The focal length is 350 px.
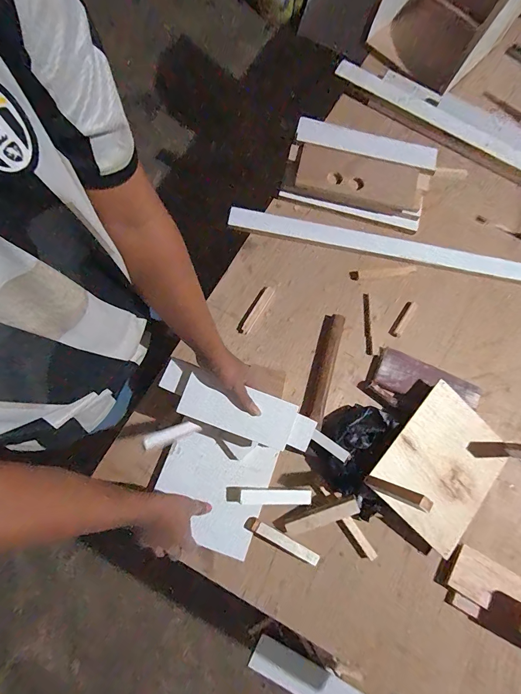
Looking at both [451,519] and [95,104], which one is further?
[451,519]

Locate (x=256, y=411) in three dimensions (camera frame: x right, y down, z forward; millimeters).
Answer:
(-6, 113, 600)

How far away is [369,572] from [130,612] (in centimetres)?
94.0

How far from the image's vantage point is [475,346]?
0.76 meters

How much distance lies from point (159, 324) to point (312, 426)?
337 millimetres

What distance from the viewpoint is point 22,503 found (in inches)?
16.16

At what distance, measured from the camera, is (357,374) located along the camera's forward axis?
75.4 centimetres

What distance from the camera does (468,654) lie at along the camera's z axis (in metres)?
0.64

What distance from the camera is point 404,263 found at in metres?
0.81

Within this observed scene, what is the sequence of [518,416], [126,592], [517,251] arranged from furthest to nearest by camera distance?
[126,592], [517,251], [518,416]

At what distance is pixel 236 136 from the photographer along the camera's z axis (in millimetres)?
818

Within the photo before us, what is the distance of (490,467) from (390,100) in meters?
0.90

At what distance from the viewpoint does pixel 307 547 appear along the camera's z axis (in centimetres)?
64.8

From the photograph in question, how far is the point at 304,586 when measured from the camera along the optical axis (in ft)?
2.12

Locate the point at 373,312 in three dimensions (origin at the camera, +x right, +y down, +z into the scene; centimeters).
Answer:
(25.6, -7.8, 78.1)

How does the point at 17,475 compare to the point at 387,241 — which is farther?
the point at 387,241

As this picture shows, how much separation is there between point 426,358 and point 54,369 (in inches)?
27.38

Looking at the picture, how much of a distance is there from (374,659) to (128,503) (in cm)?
53.6

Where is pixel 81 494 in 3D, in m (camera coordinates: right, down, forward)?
(-0.242, 0.200, 0.468)

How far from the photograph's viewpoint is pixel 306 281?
807mm

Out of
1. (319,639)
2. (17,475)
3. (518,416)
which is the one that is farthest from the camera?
(518,416)

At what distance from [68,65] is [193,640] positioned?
62.17 inches

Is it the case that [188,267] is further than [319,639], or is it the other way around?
[319,639]
